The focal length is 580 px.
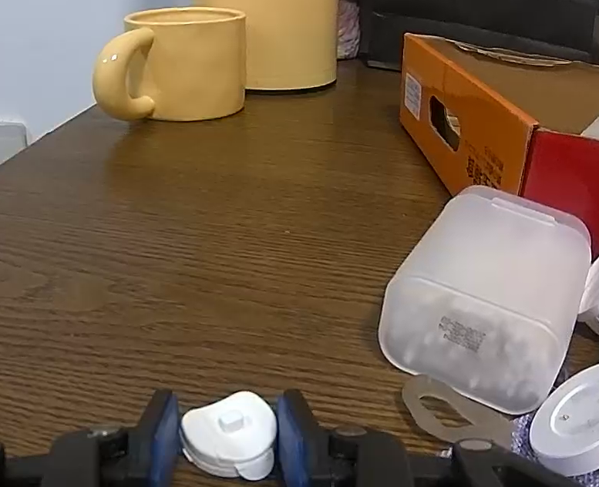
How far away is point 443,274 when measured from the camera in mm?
180

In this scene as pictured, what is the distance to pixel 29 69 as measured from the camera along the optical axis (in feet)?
2.700

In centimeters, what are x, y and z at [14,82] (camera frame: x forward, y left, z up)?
(83.7, 46.3, 27.3)

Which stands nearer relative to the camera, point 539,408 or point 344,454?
point 344,454

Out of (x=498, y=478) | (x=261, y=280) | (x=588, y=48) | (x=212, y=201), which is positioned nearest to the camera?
(x=498, y=478)

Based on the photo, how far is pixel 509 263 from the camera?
0.620 ft

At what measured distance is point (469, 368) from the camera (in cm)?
17.6

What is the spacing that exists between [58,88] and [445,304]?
0.825 metres

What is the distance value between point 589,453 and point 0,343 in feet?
0.658

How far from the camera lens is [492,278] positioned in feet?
0.594

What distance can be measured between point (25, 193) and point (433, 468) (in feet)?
0.928

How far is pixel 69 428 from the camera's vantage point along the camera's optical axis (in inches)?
6.30

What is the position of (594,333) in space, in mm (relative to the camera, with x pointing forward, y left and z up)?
(219, -126, -36)

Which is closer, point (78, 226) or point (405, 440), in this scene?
point (405, 440)

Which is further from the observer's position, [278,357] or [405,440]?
[278,357]

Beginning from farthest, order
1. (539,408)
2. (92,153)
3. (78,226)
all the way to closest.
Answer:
1. (92,153)
2. (78,226)
3. (539,408)

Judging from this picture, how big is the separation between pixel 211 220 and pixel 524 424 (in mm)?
178

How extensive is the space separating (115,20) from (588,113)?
642 mm

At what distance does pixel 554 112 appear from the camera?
17.40 inches

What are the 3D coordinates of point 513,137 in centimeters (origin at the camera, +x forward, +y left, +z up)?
(23.3, -9.3, 4.6)

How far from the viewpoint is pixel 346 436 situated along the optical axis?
0.349 feet

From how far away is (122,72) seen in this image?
1.180 ft

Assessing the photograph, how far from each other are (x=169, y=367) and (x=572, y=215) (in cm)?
17.0
